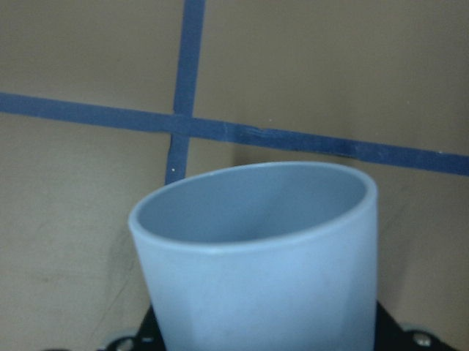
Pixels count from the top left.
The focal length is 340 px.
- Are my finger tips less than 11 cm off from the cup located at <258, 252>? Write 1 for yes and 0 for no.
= 1
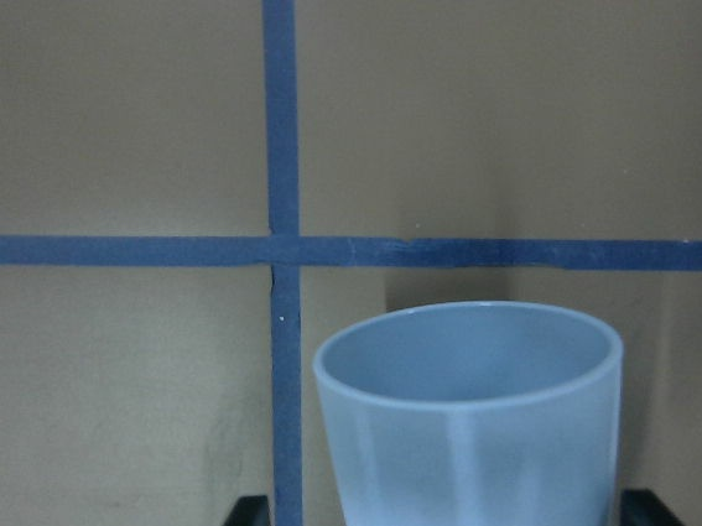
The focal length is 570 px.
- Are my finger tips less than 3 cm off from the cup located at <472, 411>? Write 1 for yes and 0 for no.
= 0
